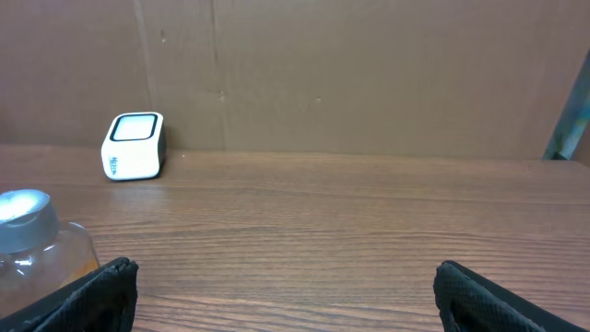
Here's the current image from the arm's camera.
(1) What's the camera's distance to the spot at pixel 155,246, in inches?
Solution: approx. 14.6 in
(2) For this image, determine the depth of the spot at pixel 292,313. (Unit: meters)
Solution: approx. 0.287 m
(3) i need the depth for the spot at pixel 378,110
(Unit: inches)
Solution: approx. 23.3 in
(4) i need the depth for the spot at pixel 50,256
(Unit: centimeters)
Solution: approx. 17.8 cm
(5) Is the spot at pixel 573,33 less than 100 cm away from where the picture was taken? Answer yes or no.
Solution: yes
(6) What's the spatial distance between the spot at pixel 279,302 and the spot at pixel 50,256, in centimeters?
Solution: approx. 19.7 cm
